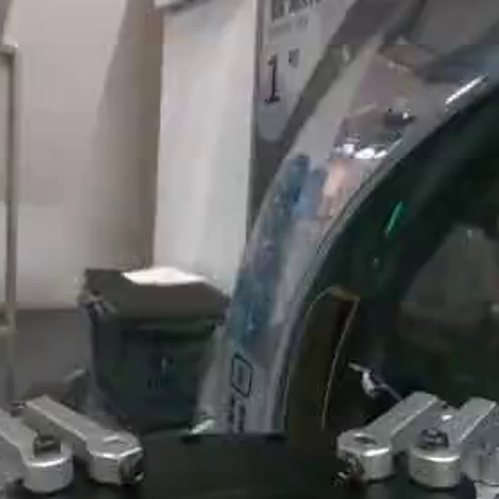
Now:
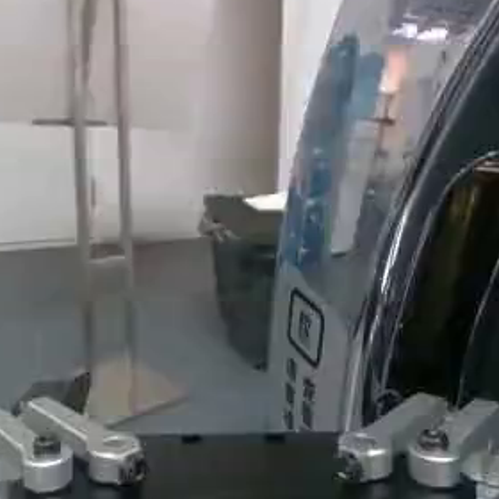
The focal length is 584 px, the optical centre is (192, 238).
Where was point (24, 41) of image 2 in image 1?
out of view
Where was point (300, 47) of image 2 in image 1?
[176, 136]
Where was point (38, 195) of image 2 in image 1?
out of view
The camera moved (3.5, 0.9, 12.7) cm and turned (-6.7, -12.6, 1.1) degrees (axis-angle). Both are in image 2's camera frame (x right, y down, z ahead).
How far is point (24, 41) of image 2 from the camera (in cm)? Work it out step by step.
In image 1: out of view, so can't triangulate
Depth by eye ~ 128.8 cm
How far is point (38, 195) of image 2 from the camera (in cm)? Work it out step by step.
In image 1: out of view, so can't triangulate
Depth by eye ~ 329.5 cm
